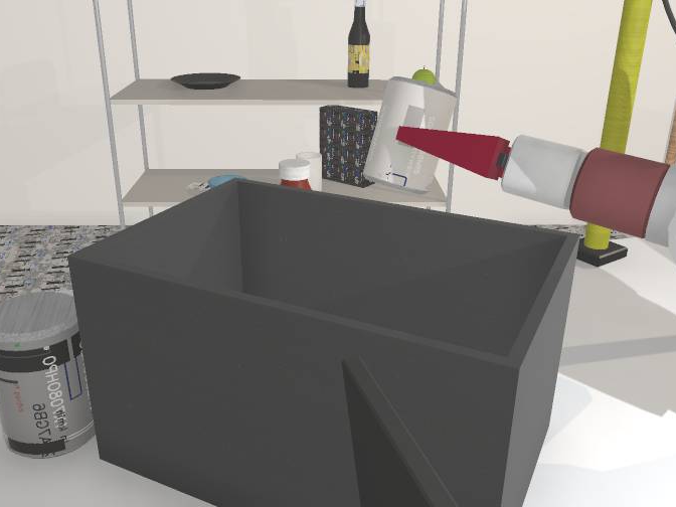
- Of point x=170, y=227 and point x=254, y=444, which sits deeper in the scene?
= point x=170, y=227
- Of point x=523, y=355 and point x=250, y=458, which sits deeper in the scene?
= point x=250, y=458
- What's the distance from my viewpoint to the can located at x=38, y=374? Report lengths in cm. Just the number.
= 49
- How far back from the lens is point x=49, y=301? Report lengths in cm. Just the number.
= 52
